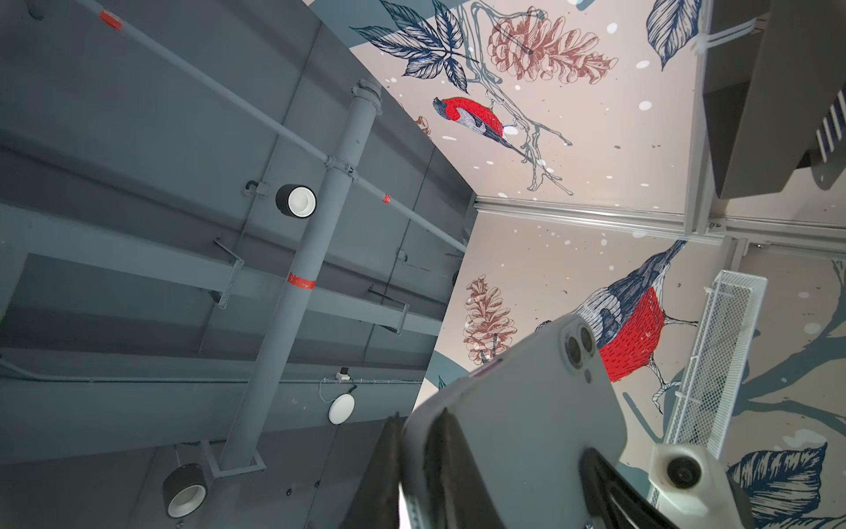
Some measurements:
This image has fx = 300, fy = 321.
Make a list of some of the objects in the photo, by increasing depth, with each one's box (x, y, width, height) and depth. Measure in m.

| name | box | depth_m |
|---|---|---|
| black cylindrical ceiling lamp | [163, 463, 44, 55] | 1.467 |
| black cylindrical ceiling lamp | [275, 184, 41, 35] | 1.594 |
| white round ceiling device | [288, 186, 28, 32] | 1.613 |
| grey ceiling pipe | [219, 80, 162, 390] | 1.731 |
| white round ceiling device | [329, 394, 26, 31] | 2.502 |

